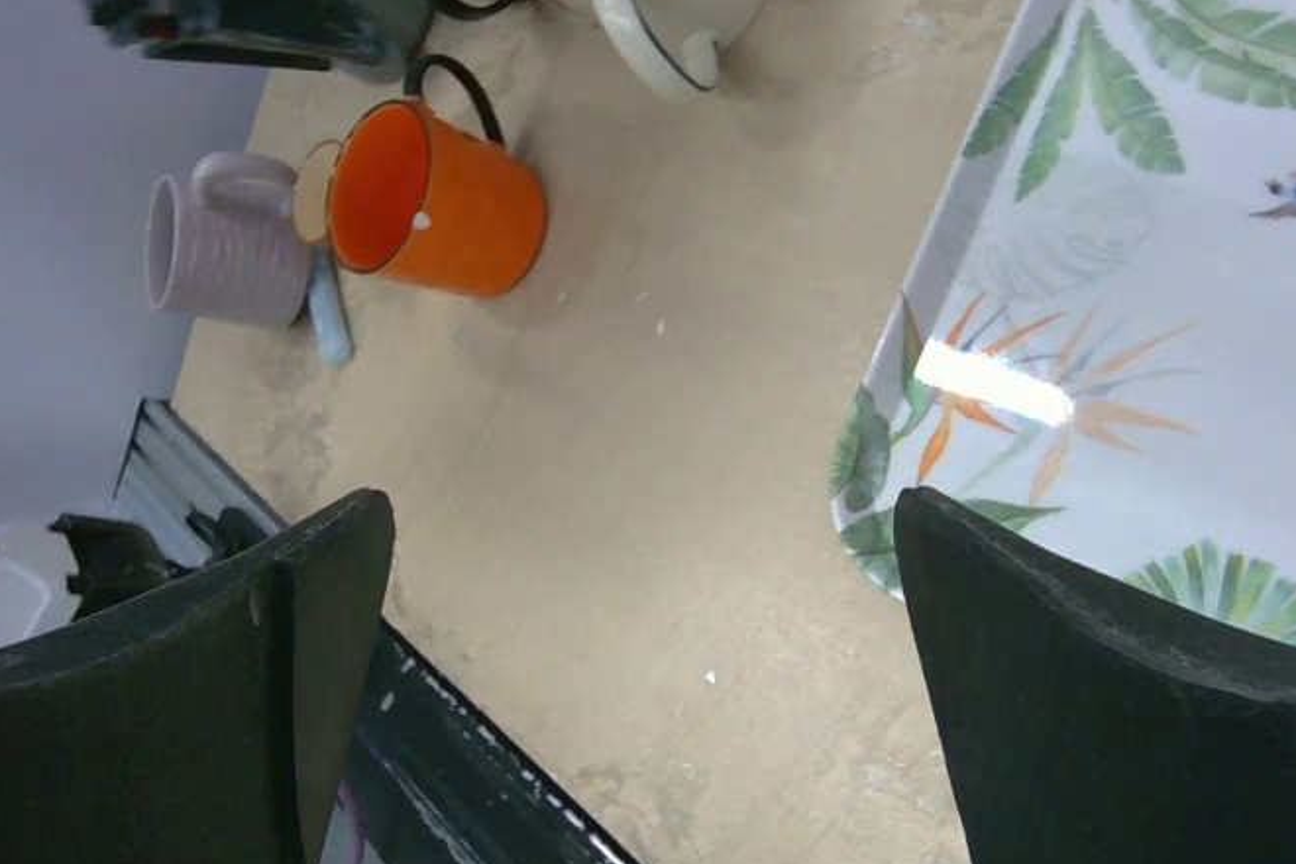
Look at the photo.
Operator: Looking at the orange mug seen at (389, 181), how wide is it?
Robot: 0.106 m.
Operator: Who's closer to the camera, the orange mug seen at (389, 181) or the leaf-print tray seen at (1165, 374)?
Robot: The leaf-print tray.
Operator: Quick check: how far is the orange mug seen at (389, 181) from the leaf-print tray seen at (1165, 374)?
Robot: 0.389 m.
